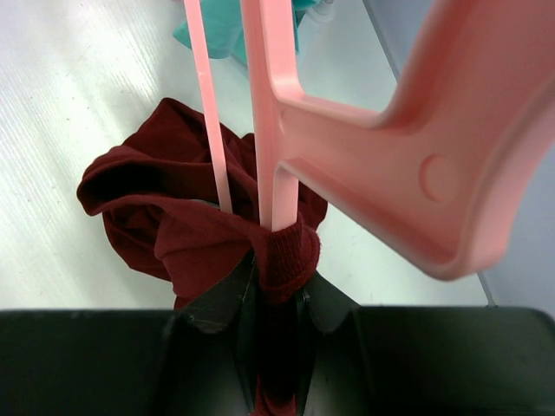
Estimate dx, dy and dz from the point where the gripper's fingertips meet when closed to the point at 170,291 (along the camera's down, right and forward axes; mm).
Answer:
(80, -124, 257)

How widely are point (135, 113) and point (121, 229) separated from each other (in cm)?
14.4

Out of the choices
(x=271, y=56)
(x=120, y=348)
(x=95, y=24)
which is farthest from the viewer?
(x=95, y=24)

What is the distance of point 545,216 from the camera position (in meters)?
0.534

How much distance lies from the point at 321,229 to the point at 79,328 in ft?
1.581

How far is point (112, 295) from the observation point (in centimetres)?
38.0

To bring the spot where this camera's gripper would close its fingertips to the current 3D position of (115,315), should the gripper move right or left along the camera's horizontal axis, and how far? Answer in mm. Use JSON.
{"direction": "left", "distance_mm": 16}

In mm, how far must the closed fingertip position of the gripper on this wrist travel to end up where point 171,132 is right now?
260

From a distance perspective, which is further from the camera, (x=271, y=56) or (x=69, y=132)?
(x=69, y=132)

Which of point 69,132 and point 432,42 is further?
point 69,132

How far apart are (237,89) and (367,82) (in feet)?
0.774

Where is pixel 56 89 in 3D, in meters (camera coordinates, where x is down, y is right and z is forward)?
(-0.129, -0.240, 0.373)

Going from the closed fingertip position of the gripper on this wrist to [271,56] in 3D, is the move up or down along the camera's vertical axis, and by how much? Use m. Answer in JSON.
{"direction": "up", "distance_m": 0.056}

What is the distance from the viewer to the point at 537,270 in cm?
58.5

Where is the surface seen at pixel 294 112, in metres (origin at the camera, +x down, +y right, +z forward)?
(-0.021, 0.004, 0.077)

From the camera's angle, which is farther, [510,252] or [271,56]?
[510,252]

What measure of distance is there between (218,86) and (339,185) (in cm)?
42.9

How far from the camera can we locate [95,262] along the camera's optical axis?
14.78 inches

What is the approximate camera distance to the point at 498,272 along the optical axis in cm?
64.7

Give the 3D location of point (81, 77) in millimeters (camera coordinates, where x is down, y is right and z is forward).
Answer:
(-147, -220, 385)

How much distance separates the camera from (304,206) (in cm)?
49.2

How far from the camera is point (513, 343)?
3.1 centimetres

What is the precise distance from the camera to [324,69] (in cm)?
53.5

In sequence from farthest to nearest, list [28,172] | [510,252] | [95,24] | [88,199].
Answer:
[510,252] → [95,24] → [28,172] → [88,199]

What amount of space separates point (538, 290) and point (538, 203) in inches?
6.95

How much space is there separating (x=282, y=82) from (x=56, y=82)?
395mm

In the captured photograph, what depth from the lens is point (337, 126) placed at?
64mm
